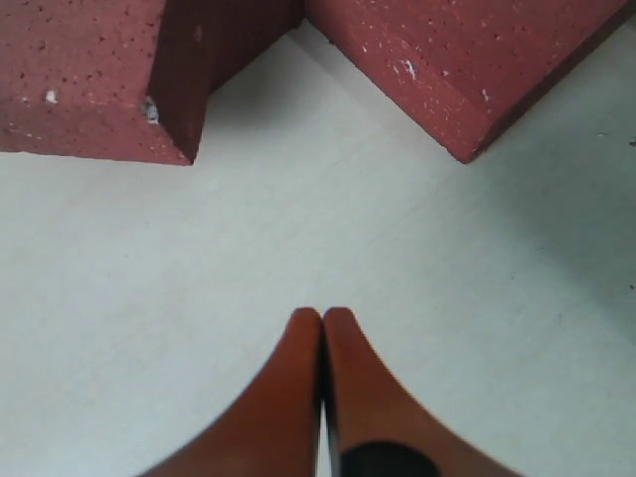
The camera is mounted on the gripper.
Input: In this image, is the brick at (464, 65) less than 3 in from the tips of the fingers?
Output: no
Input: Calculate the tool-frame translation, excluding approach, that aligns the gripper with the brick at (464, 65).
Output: right by 2.3 in; up by 2.3 in
